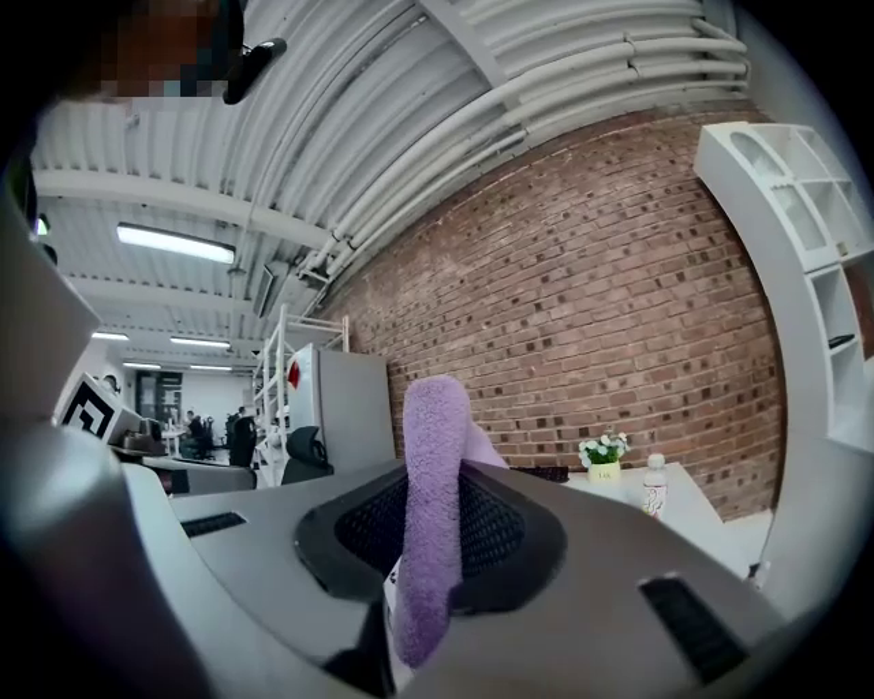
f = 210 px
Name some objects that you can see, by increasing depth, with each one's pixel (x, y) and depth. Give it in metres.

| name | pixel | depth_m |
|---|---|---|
| white flower pot | [611, 471] | 0.547 |
| black office chair | [307, 460] | 0.784 |
| white metal rack | [327, 339] | 1.906 |

